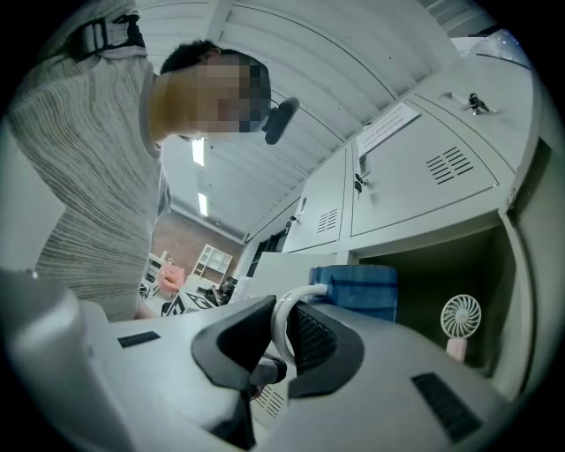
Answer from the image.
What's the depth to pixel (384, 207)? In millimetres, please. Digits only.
210
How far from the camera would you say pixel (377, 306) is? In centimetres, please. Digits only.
8.4
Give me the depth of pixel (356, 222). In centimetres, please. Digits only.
26.0
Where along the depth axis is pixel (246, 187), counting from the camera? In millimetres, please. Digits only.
2673
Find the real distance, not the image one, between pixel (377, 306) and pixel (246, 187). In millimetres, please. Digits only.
2879
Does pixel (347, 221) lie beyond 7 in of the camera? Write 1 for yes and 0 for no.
1
